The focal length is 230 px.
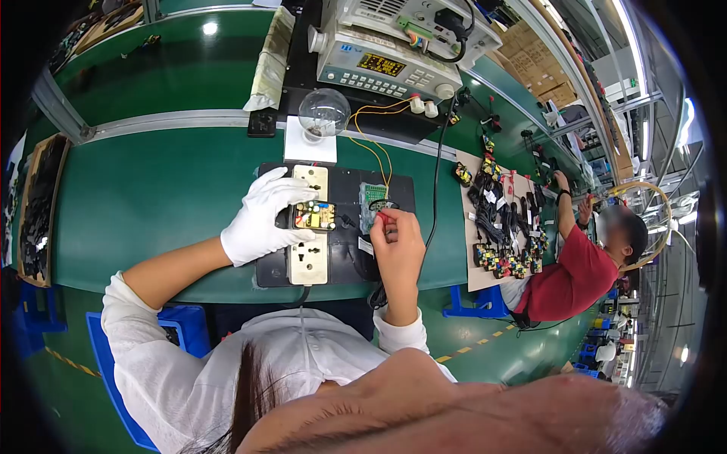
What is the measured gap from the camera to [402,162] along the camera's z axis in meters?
0.471

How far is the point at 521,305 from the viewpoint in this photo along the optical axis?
93.4cm

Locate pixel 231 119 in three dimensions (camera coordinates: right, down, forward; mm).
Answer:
(-226, -206, 330)

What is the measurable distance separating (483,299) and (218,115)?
73.52 inches

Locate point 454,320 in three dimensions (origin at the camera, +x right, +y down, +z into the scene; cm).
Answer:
(71.1, 62.9, 155.6)

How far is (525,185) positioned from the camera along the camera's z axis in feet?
2.289

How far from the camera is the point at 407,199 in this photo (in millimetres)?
426

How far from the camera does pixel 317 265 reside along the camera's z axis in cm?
31.2

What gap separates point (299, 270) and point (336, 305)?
0.787ft

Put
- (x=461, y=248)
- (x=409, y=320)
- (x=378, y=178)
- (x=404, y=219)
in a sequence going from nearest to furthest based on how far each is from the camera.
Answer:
(x=404, y=219) < (x=409, y=320) < (x=378, y=178) < (x=461, y=248)

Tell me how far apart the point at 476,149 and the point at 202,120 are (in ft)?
2.293

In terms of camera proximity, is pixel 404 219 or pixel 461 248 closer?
pixel 404 219

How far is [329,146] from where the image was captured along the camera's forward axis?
14.64 inches

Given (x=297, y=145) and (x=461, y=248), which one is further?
(x=461, y=248)

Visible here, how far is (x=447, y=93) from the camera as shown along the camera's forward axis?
29.7cm

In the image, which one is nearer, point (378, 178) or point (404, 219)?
point (404, 219)

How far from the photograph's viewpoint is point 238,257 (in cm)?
27.6

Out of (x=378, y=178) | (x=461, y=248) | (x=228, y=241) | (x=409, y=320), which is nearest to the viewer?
(x=228, y=241)

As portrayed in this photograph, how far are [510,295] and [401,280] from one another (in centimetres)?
103.6

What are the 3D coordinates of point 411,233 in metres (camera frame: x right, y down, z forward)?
(0.072, -0.003, 0.314)

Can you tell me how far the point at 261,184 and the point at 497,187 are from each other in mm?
611

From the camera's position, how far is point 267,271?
0.321m

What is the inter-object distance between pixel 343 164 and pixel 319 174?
7.0 cm
